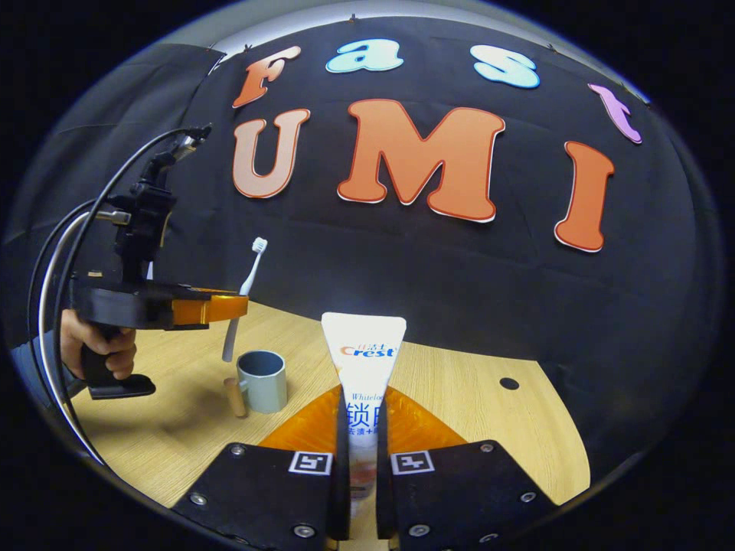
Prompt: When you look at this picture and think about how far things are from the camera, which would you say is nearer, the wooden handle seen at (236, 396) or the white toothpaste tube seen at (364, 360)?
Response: The white toothpaste tube

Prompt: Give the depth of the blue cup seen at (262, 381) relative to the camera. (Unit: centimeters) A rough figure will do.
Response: 30 cm

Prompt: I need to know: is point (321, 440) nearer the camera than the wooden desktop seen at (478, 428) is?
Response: Yes

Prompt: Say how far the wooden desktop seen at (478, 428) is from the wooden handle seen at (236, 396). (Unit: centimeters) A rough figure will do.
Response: 40 cm

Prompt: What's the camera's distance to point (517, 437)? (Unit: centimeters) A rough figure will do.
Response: 28 cm

